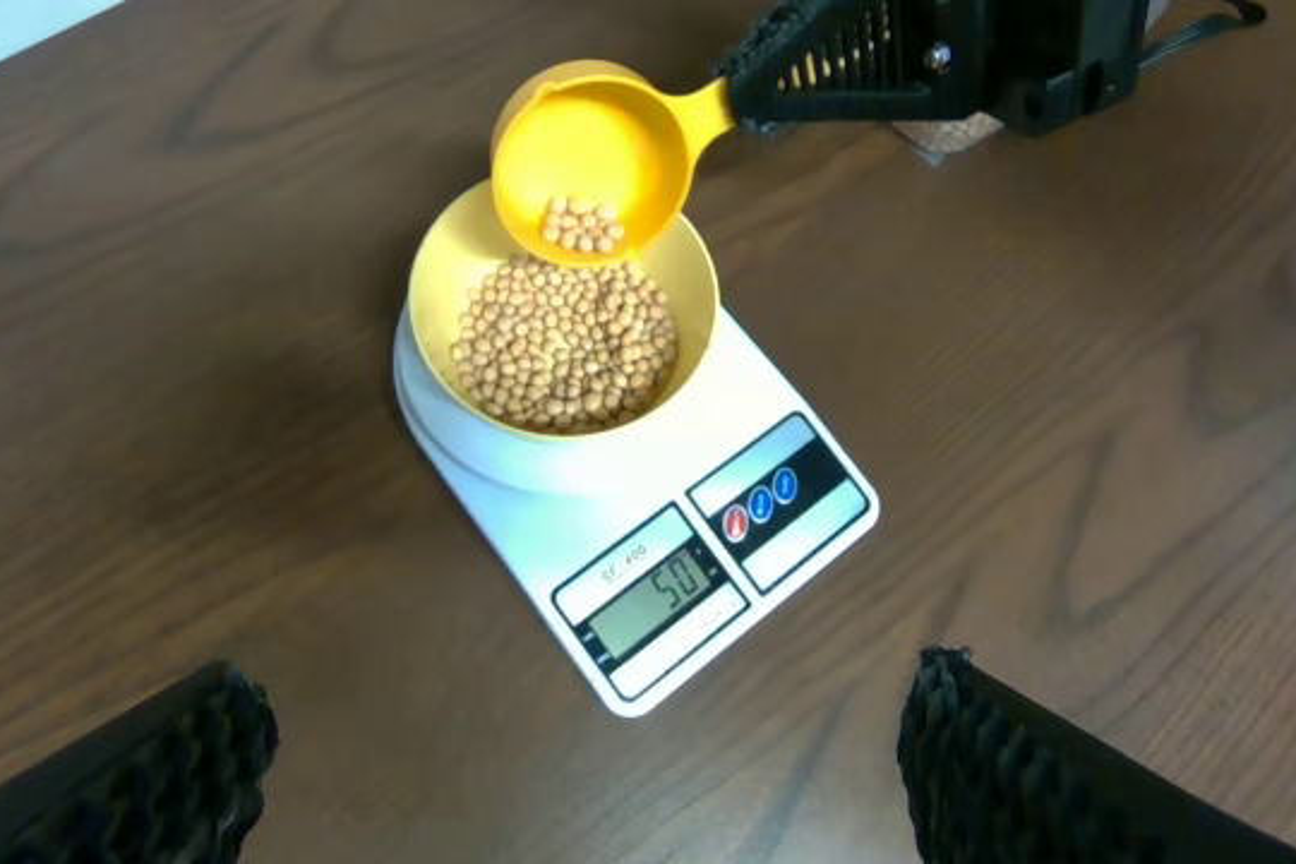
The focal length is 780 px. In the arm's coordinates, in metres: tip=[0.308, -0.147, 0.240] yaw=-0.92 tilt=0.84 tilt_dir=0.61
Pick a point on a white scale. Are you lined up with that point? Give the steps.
White scale: at (663, 529)
Where the gripper would land if it went straight down: (559, 736)
Error right in the picture ≈ 0.042 m
Error up in the picture ≈ 0.085 m
Picture right, in the arm's axes = (cos(yaw), sin(yaw)) = (cos(-0.92), sin(-0.92)) = (0.606, -0.796)
Picture up, in the arm's axes = (-sin(yaw), cos(yaw)) = (0.796, 0.606)
Move = error right · picture right + error up · picture up = 0.042 · (0.606, -0.796) + 0.085 · (0.796, 0.606) = (0.093, 0.018) m
New position = tip + move = (0.308, -0.147) + (0.093, 0.018) = (0.401, -0.129) m
Distance to move = √(0.093² + 0.018²) = 0.095 m
Lined up (within 0.02 m)? 0.095 ≥ 0.02, so no
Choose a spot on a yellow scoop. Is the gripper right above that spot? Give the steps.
Yellow scoop: at (598, 142)
Where the gripper would land if it went straight down: (559, 736)
Error right in the picture ≈ 0.006 m
Error up in the picture ≈ 0.178 m
Picture right, in the arm's axes = (cos(yaw), sin(yaw)) = (cos(-0.92), sin(-0.92)) = (0.606, -0.796)
Picture up, in the arm's axes = (-sin(yaw), cos(yaw)) = (0.796, 0.606)
Move = error right · picture right + error up · picture up = 0.006 · (0.606, -0.796) + 0.178 · (0.796, 0.606) = (0.145, 0.103) m
New position = tip + move = (0.308, -0.147) + (0.145, 0.103) = (0.453, -0.044) m
Distance to move = √(0.145² + 0.103²) = 0.178 m
Lined up (within 0.02 m)? 0.178 ≥ 0.02, so no
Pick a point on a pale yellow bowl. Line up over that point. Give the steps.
Pale yellow bowl: at (466, 248)
Where the gripper would land if it went straight down: (559, 736)
Error right in the picture ≈ -0.045 m
Error up in the picture ≈ 0.190 m
Picture right, in the arm's axes = (cos(yaw), sin(yaw)) = (cos(-0.92), sin(-0.92)) = (0.606, -0.796)
Picture up, in the arm's axes = (-sin(yaw), cos(yaw)) = (0.796, 0.606)
Move = error right · picture right + error up · picture up = -0.045 · (0.606, -0.796) + 0.190 · (0.796, 0.606) = (0.124, 0.151) m
New position = tip + move = (0.308, -0.147) + (0.124, 0.151) = (0.432, 0.004) m
Distance to move = √(0.124² + 0.151²) = 0.195 m
Lined up before the move (within 0.02 m)? 0.195 ≥ 0.02, so no
